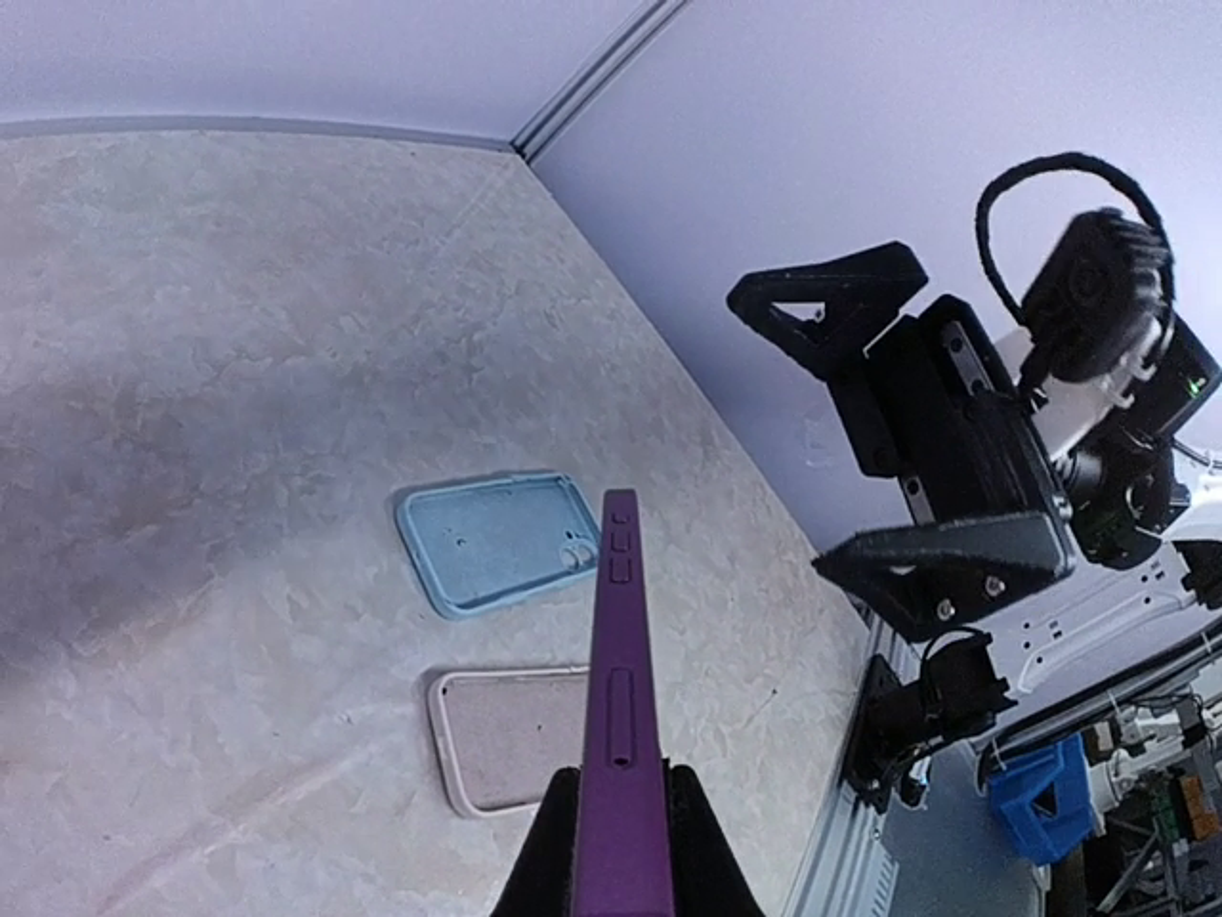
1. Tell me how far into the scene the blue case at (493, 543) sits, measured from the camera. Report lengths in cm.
40.0 centimeters
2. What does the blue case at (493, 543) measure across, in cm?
7.9 centimeters
